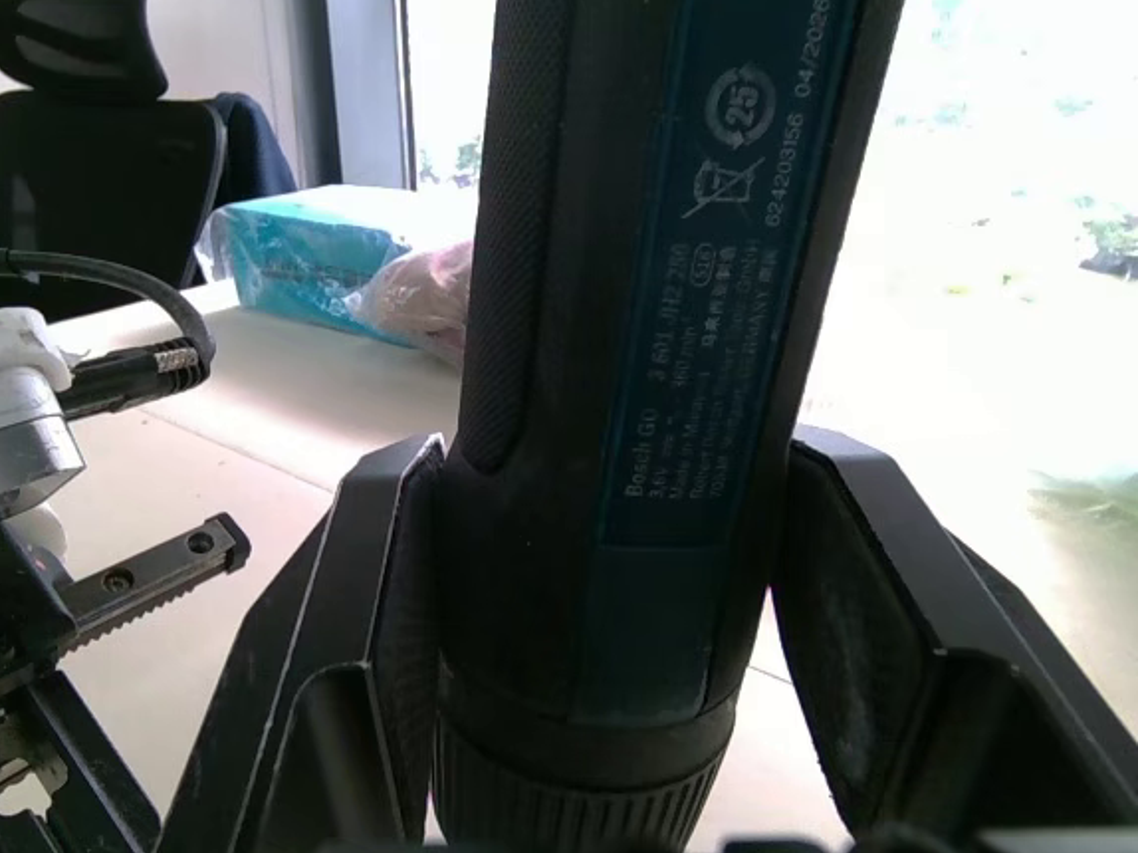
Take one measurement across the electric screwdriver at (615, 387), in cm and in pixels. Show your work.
Real size ≈ 3.0 cm
Endpoints: (464, 369), (795, 409)
Size in the image = √((795 - 464)² + (409 - 369)²) = 333 px
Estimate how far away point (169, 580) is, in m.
0.177
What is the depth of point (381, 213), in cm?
62.2
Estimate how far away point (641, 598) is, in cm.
7.4
